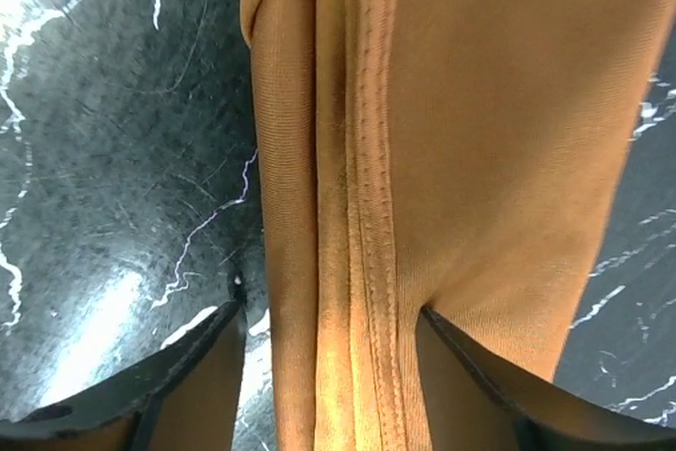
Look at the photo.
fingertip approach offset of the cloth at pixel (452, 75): 2 cm.
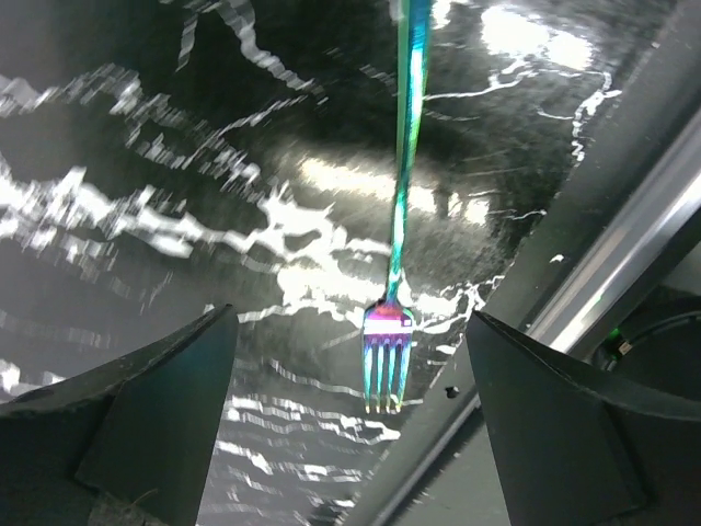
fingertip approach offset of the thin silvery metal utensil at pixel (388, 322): 3 cm.
